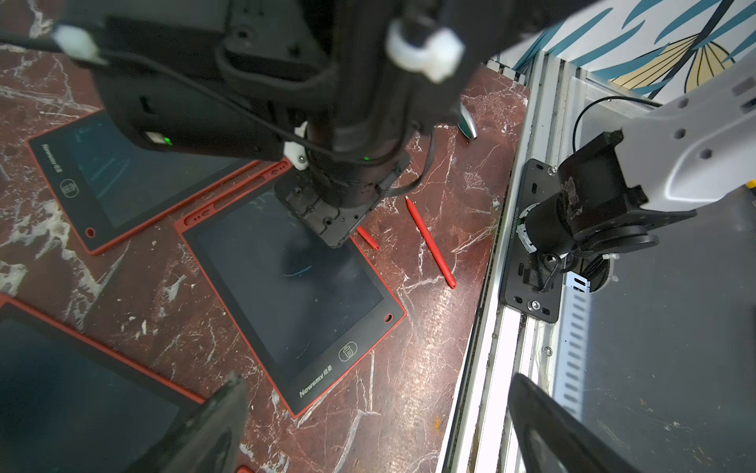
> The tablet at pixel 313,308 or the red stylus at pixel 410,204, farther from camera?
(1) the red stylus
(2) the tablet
1
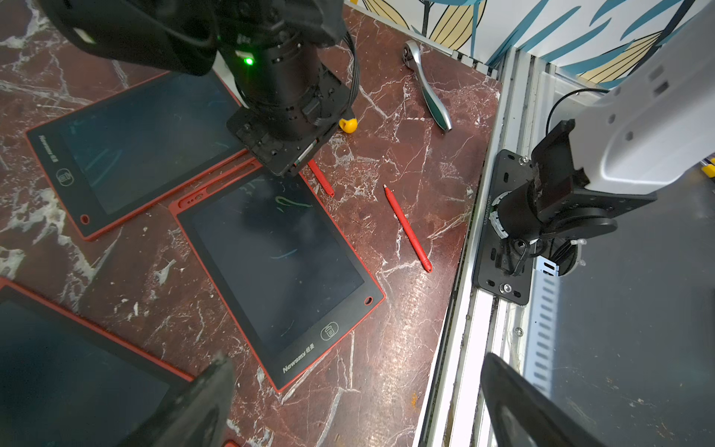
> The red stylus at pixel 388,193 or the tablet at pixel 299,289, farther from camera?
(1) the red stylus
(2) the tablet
1
